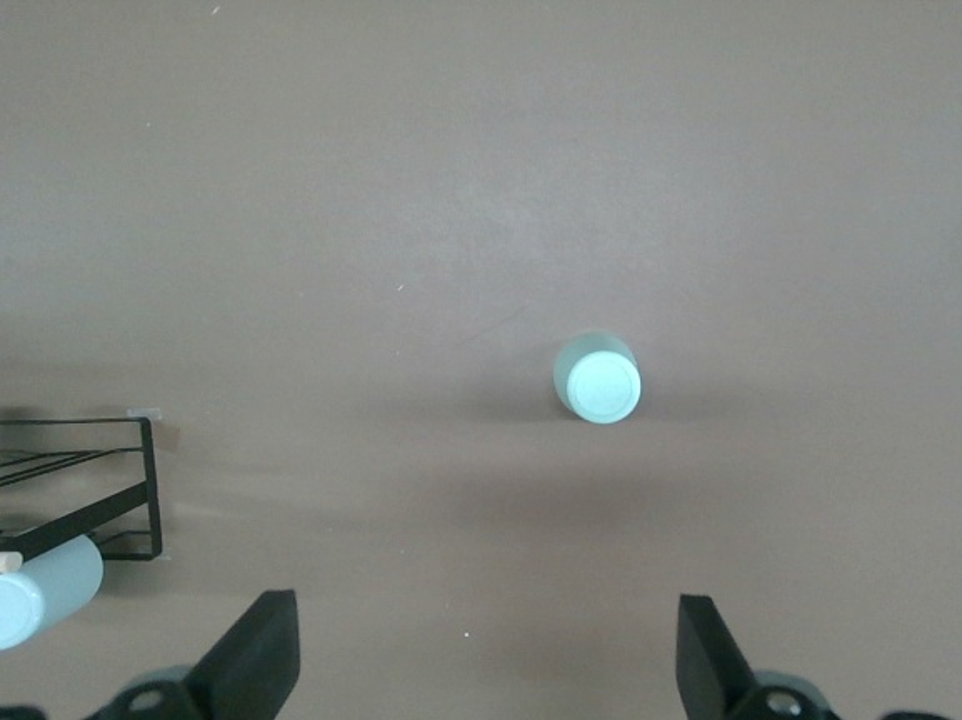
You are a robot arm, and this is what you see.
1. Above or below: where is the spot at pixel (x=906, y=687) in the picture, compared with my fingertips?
below
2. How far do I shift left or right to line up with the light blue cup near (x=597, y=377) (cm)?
right 5.9 centimeters
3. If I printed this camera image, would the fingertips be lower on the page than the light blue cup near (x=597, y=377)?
yes
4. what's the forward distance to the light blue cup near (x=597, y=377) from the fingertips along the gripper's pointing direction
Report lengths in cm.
approximately 33.2 centimeters
